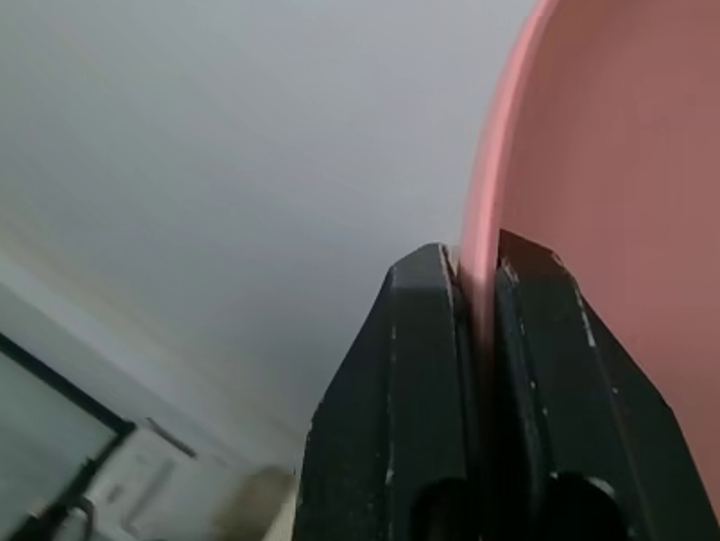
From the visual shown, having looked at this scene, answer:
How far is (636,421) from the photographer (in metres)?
0.06

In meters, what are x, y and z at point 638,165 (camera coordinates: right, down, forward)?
(0.052, -0.019, 0.128)

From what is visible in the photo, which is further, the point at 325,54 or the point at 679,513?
the point at 325,54

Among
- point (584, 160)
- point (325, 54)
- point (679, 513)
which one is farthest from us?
point (325, 54)

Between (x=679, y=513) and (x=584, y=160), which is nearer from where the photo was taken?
(x=679, y=513)

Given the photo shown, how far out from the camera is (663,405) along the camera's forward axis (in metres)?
0.07

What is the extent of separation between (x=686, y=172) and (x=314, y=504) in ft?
0.35

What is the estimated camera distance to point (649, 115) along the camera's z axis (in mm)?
131

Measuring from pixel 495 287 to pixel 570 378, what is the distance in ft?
0.05

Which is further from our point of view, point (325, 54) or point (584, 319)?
point (325, 54)

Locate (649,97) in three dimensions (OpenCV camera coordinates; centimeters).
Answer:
(5.6, -3.3, 13.1)

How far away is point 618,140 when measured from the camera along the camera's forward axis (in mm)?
125

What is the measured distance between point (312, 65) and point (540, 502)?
801 millimetres

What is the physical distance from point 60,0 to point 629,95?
908mm

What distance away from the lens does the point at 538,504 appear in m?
0.06

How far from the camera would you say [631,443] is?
0.207 feet

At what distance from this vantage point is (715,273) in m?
0.13

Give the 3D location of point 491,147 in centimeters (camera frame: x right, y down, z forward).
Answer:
(1.6, -1.5, 8.4)

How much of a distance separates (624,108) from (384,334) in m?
0.08

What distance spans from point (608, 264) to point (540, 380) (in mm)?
62

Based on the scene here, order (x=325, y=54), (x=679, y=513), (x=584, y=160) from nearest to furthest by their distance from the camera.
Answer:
(x=679, y=513)
(x=584, y=160)
(x=325, y=54)

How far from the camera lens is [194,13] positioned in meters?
0.83

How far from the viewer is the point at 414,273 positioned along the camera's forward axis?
8.2 cm
